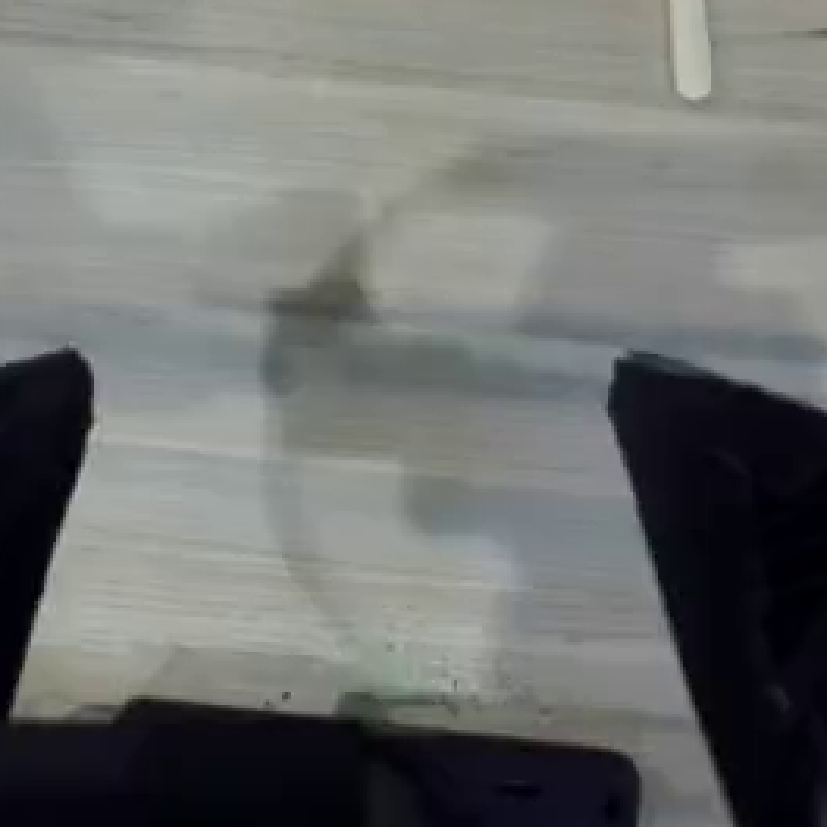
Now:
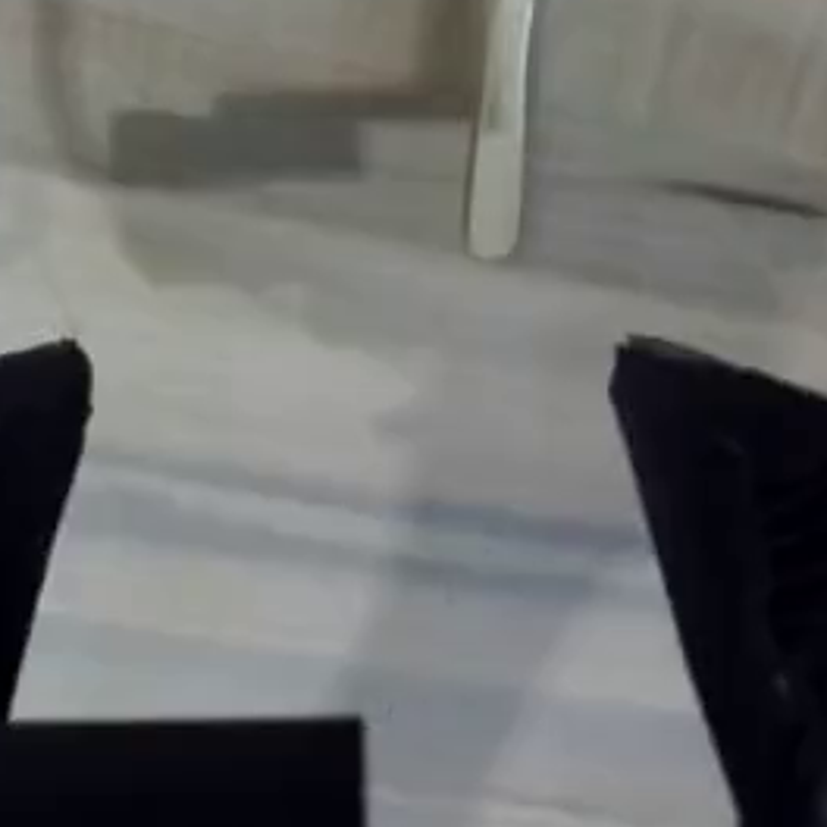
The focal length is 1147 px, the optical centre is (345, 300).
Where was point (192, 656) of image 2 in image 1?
[496, 506]
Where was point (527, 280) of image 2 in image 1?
[728, 116]
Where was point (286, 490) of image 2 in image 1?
[560, 330]
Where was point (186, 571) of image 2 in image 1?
[485, 418]
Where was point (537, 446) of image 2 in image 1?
[760, 267]
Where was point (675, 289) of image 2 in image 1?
out of view
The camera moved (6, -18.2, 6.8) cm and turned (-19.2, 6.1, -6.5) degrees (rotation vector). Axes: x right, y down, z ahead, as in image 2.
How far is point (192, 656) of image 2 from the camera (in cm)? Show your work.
Match in image 1: (496, 506)
Lens distortion: small
Without the rotation = (496, 506) rotated by (19.2, -6.1, 6.5) degrees = (370, 127)
Disparity in y = 127 - 656 = -529 px
Pixels from centre = 127 - 300 = -173 px
Depth = (focal length * move down - pixels from centre * move ahead) / disparity = (1147 * (-18.2) - (-173) * 6.8) / (-529) = (-20875.4 - (-1176.4)) / (-529) = -19699 / (-529) = 37.2 cm
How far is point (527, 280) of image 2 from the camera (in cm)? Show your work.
Match in image 1: (728, 116)
Lens distortion: small
Without the rotation = (728, 116) rotated by (19.2, -6.1, 6.5) degrees = (673, -260)
Disparity in y = -260 - 280 = -540 px
Pixels from centre = -260 - 300 = -560 px
Depth = (focal length * move down - pixels from centre * move ahead) / disparity = (1147 * (-18.2) - (-560) * 6.8) / (-540) = (-20875.4 - (-3808)) / (-540) = -17067.4 / (-540) = 31.6 cm
